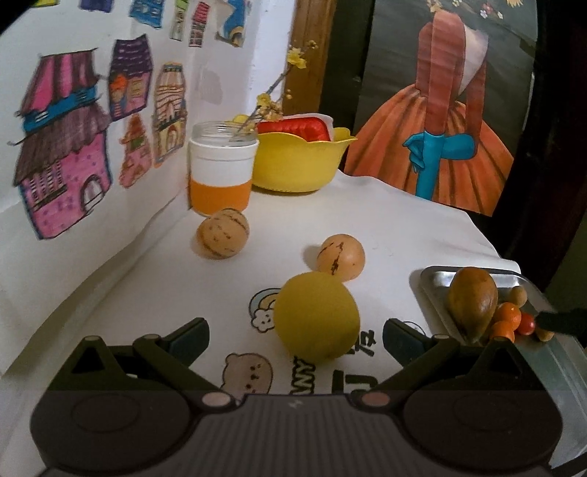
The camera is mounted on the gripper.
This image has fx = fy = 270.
Would choosing the jar be an error if the request was for whichever of the jar and the yellow fruit near <316, 320> is further right in the image?
Answer: Yes.
Would a left-to-right scan of this photo reach the yellow fruit near <316, 320> before the jar?
Answer: No.
Picture a shutter sliding down over the image from the top. Which gets covered first: the yellow fruit near <316, 320> or the jar?
Answer: The jar.
For which would a laser rangefinder at the camera measure a longer light flight time: the jar or the yellow fruit near <316, 320>?
Answer: The jar.
Would the jar have a bigger row number than the yellow fruit near <316, 320> in an image array where row 0 is the top?
Answer: No.
